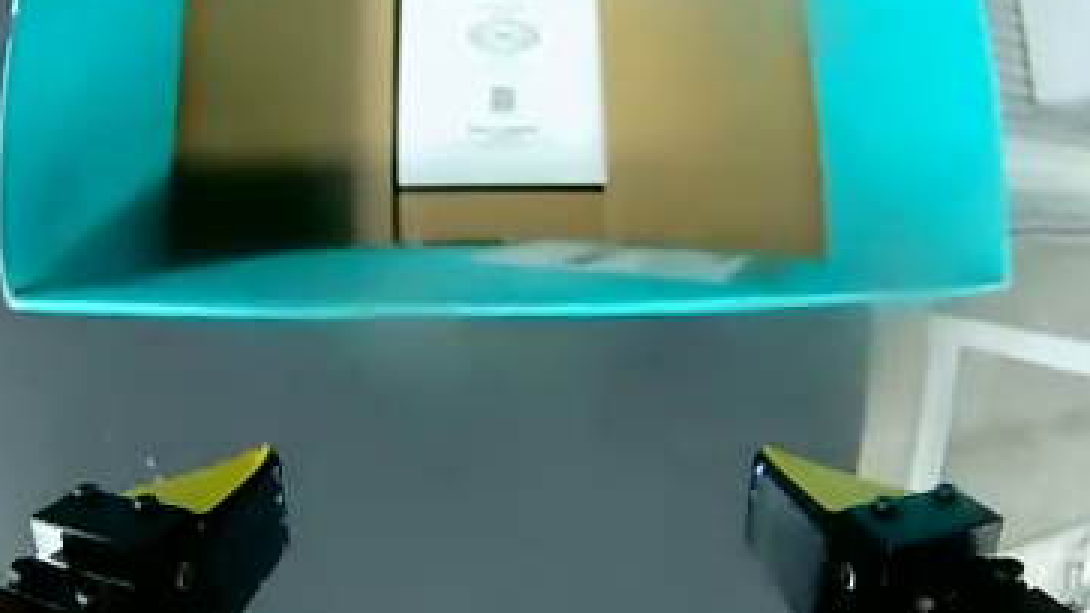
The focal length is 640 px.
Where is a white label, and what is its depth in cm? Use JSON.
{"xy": [502, 112], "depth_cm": 34.6}
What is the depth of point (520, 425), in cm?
34.9
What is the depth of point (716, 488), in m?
0.35
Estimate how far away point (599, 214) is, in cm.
34.5
